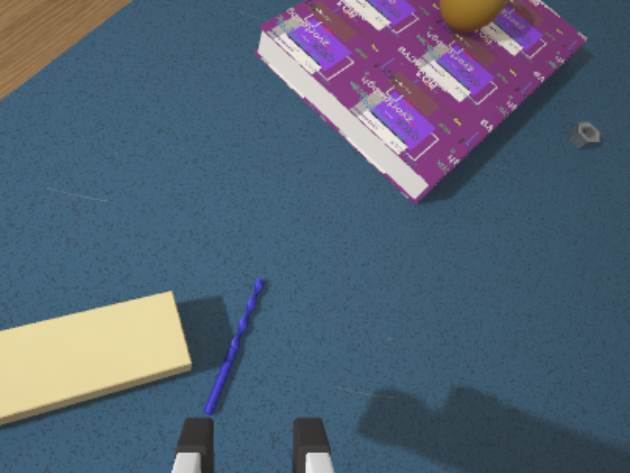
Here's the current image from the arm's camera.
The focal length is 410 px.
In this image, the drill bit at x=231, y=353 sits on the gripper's left.
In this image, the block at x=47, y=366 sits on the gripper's left.
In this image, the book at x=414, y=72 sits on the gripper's right.
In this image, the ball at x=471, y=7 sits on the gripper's right.
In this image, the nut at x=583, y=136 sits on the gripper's right.
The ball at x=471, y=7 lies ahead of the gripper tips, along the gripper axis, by 17.5 centimeters.
